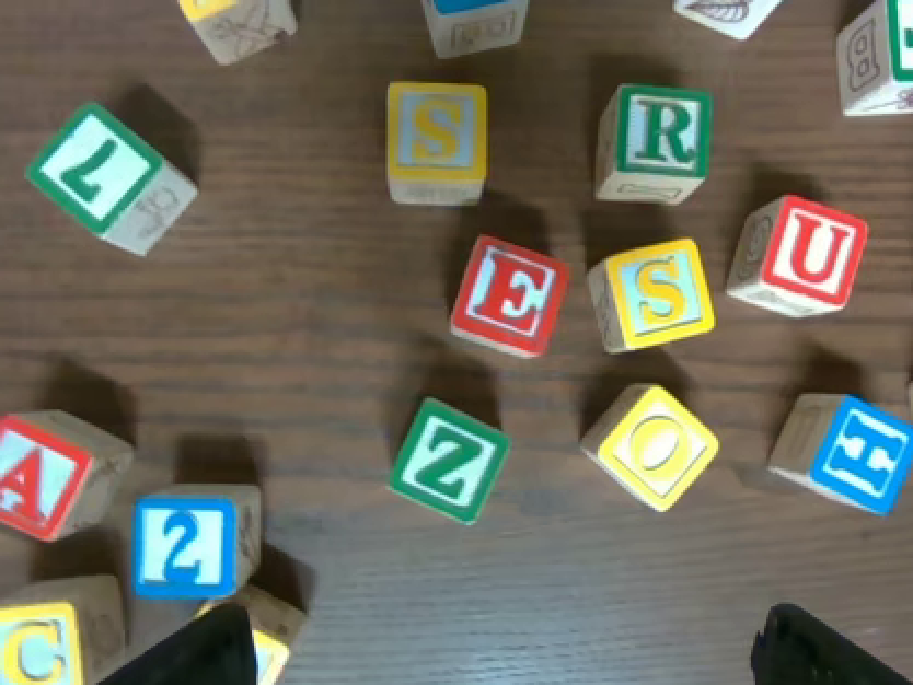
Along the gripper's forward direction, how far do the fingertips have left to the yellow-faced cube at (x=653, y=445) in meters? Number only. 0.123
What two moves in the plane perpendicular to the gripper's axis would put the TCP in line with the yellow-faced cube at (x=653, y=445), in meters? 0.048 right, 0.040 down
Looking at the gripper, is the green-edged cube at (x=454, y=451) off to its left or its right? left
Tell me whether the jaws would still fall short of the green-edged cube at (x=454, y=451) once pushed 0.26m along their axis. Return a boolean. False
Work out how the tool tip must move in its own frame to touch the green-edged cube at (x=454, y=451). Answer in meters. 0.013 left, 0.039 down, 0.117 forward
